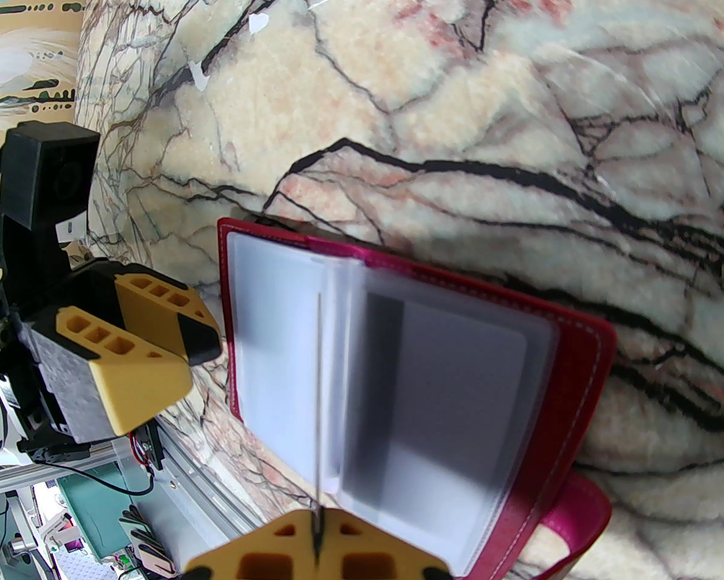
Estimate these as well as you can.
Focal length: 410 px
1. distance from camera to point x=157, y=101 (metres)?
~0.222 metres
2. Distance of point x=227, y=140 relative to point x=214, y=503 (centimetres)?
~27.5 centimetres
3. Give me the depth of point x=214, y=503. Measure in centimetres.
~28.3 centimetres
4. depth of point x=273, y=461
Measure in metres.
~0.193 metres
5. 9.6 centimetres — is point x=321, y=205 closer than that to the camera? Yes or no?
no
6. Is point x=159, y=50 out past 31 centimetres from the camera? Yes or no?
no
